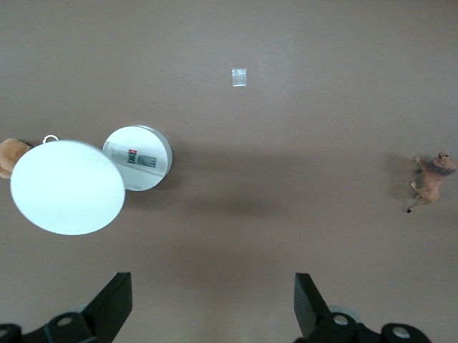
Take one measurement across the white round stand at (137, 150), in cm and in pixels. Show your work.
Actual size ≈ 11.3 cm
Edges: (124, 127), (157, 183)
Size in the image = √((157 − 124)² + (183 − 127)²) = 65 px
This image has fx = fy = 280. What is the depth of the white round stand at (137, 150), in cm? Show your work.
Distance from the camera = focal length × actual size ÷ size in the image = 280 × 11.3 ÷ 65 = 48.7 cm
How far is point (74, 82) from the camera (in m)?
0.493
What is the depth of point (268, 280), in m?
0.591
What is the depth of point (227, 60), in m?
0.480
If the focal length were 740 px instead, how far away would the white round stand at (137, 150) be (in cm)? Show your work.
Distance from the camera = focal length × actual size ÷ size in the image = 740 × 11.3 ÷ 65 = 128.6 cm
